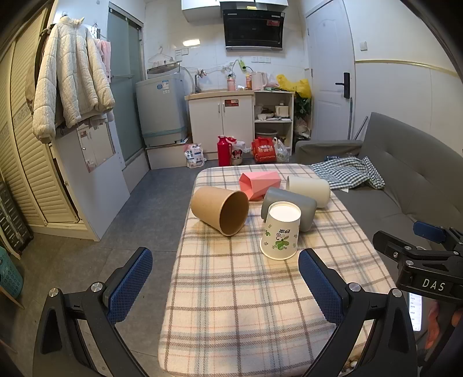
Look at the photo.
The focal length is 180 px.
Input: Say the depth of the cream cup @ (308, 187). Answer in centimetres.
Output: 36.8
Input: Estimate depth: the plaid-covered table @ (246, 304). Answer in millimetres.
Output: 226
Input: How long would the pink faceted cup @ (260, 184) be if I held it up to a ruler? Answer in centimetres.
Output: 10.6
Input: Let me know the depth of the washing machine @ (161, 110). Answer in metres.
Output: 1.681
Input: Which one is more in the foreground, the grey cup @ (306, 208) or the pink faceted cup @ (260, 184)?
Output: grey cup
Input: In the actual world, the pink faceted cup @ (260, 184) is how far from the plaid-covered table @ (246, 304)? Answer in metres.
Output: 0.279
